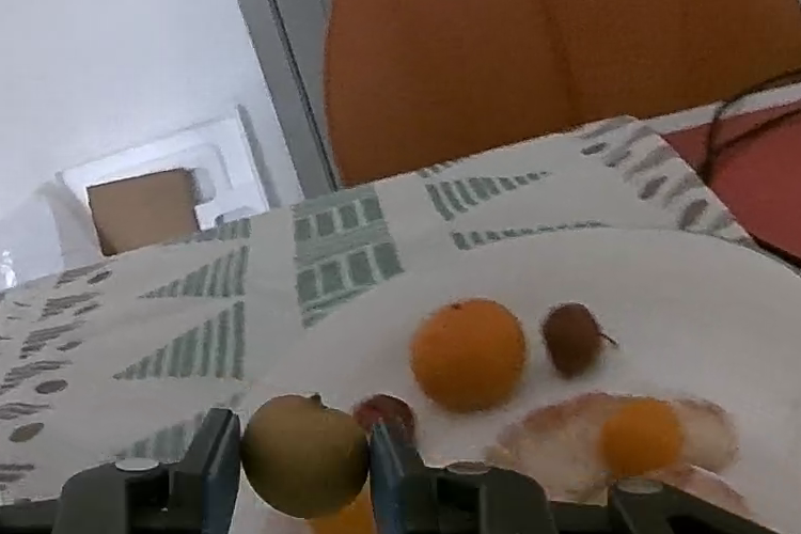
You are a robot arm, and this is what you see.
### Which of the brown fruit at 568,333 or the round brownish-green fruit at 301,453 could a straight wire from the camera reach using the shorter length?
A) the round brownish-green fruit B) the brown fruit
A

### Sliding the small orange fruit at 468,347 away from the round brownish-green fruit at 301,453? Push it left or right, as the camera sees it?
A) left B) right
B

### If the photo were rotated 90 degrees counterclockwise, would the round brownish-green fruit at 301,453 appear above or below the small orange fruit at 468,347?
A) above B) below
B

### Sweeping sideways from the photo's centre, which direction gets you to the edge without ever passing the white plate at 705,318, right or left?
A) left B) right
A

